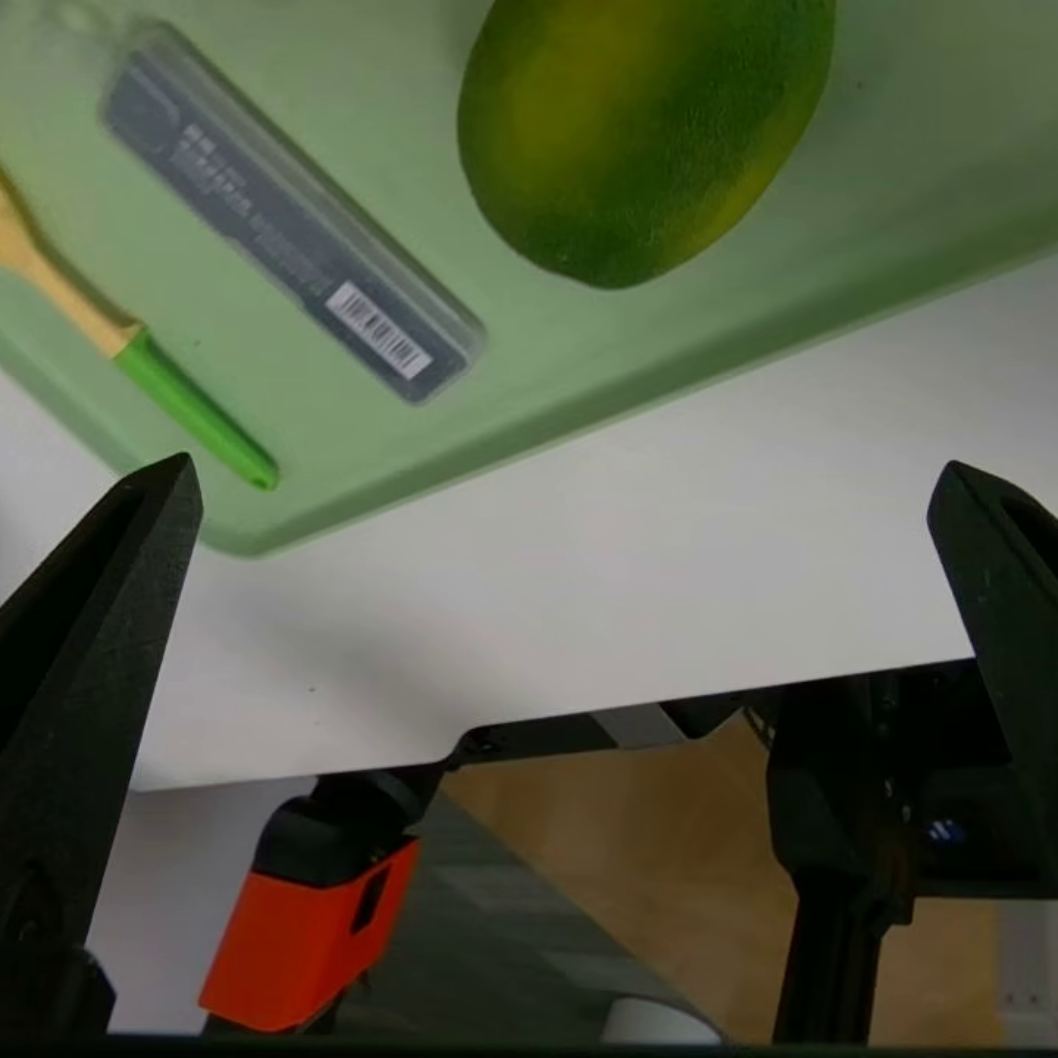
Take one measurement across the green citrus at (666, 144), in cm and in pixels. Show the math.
Real size ~ 6.6 cm
Edges: (459, 144), (797, 144)
Size in pixels = 797 - 459 = 338 px
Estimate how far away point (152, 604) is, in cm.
10.2
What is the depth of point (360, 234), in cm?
27.1
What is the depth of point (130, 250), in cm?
32.4
